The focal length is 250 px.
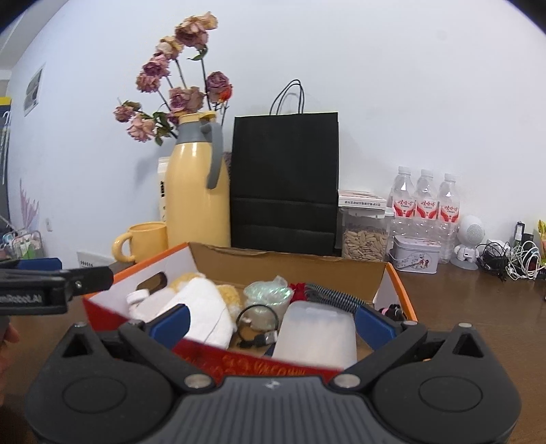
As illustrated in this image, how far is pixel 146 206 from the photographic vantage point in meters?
0.817

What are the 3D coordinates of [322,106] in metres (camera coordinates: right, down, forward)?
(0.126, -0.359, 0.573)

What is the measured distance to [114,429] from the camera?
0.108 feet

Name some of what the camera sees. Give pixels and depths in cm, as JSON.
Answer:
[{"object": "brown table", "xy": [478, 307], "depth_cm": 32.6}, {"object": "open cardboard box", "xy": [293, 265], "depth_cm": 37.5}, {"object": "seed jar", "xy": [363, 236], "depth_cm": 50.9}, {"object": "black paper bag", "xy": [285, 181], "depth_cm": 55.0}, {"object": "frosted plastic container", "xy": [316, 336], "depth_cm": 19.0}, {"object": "small white bottle", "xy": [138, 297], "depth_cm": 26.1}]

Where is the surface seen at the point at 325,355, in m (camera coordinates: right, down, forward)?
(0.038, 0.079, 0.171)

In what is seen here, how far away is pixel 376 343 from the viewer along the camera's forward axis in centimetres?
10.6

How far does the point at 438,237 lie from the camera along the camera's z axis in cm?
52.2

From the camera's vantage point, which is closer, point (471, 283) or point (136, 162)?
point (471, 283)

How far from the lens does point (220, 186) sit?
0.481 m

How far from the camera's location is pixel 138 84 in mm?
493

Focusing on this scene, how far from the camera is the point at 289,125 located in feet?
1.697

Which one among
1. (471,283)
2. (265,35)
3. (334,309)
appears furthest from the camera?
(265,35)

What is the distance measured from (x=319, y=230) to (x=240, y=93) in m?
0.448

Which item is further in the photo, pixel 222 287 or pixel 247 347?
pixel 222 287

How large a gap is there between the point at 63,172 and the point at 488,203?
5.775 feet

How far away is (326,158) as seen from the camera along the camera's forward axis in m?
0.502

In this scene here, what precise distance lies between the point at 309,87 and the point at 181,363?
0.685 metres

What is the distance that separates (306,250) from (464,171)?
474mm
